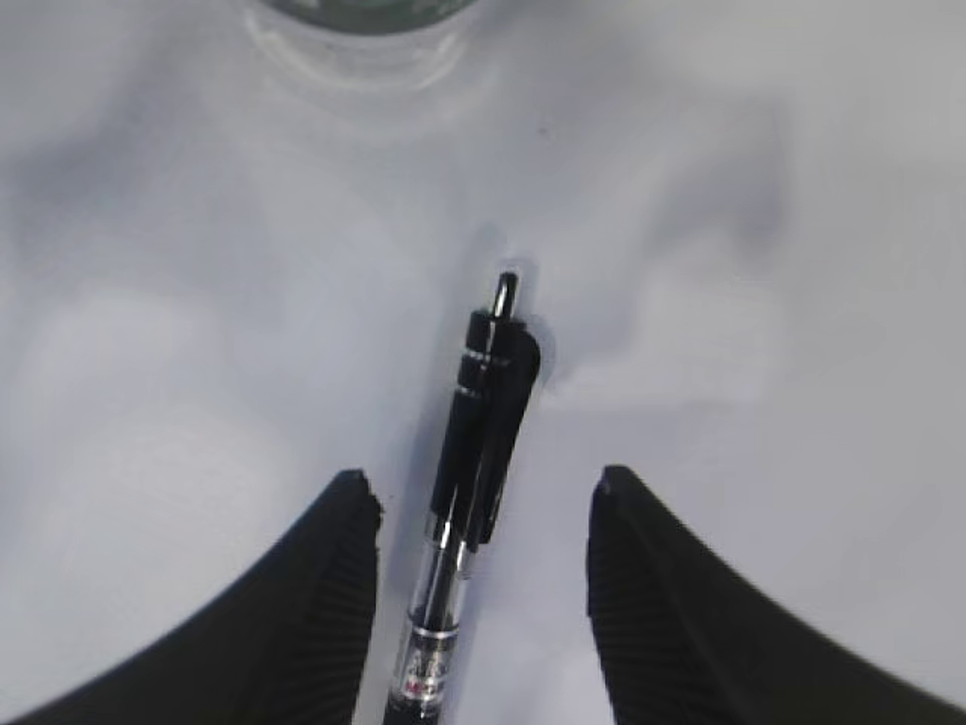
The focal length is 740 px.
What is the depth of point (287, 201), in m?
0.147
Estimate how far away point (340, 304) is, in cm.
15.2
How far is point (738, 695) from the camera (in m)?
0.063
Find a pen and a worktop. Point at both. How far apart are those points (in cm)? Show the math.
Pen: at (471, 500), depth ~ 15.5 cm
Worktop: at (784, 378), depth ~ 16.8 cm
Gap in the image plane ~ 7.5 cm
Depth gap = 16.8 - 15.5 = 1.3 cm
Total distance = sqrt(gap in the image plane**2 + depth gap**2) = sqrt(7.5**2 + 1.3**2) = 7.6 cm
